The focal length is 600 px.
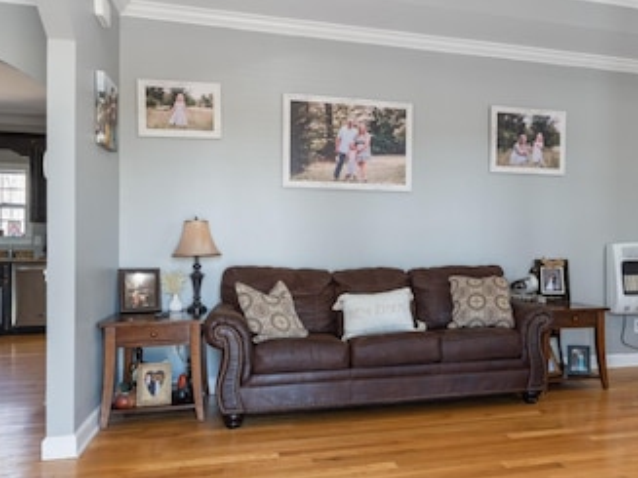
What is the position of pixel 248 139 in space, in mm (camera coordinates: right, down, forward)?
(-485, -719, 4495)

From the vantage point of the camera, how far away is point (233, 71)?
14.7 ft

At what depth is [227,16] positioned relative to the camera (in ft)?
14.5

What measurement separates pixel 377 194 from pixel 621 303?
7.54 ft

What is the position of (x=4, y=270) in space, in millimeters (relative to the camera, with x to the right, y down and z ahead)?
(-3591, 378, 7518)

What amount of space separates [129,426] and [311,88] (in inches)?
104

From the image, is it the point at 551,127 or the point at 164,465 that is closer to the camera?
the point at 164,465

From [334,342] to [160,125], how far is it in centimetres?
197

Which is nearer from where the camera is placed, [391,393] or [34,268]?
[391,393]

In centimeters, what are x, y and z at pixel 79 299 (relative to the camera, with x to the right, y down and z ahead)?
(-124, 32, 335)

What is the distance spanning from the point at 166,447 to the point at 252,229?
5.66 feet

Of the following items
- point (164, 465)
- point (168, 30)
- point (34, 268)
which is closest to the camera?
point (164, 465)

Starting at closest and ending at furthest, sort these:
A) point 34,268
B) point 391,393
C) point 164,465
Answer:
point 164,465
point 391,393
point 34,268

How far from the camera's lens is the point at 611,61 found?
16.2ft

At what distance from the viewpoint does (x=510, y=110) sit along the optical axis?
190 inches

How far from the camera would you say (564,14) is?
417cm

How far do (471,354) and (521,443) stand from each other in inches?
30.9

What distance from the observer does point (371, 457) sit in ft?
9.85

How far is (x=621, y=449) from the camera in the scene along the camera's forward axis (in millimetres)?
2943

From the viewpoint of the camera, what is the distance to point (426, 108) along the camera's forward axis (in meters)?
4.73

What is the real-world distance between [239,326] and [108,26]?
2.02 meters

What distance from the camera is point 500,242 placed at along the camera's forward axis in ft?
15.8

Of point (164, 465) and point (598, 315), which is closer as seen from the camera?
point (164, 465)
